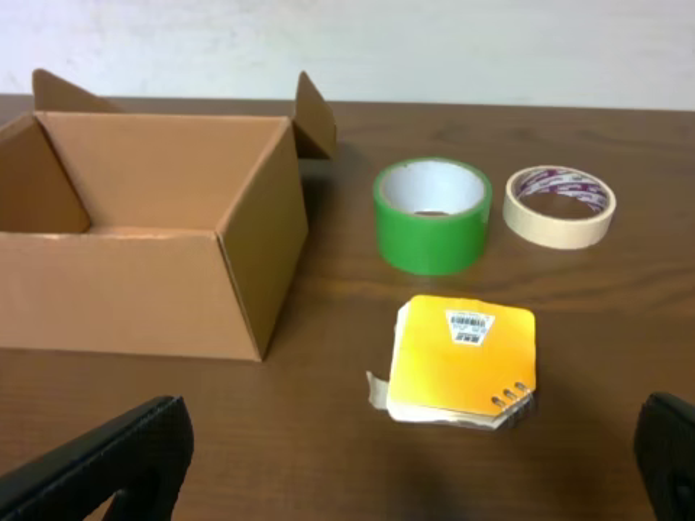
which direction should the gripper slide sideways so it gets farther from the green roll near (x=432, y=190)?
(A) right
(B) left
(B) left
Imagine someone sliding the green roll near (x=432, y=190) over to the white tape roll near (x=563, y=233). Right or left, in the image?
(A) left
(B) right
(B) right
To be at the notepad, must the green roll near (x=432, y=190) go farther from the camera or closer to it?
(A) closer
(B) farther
(A) closer
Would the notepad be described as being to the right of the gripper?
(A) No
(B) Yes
(B) Yes
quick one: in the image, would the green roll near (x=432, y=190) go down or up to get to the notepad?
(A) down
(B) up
(A) down
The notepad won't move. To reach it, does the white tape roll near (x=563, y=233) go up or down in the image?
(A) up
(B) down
(B) down
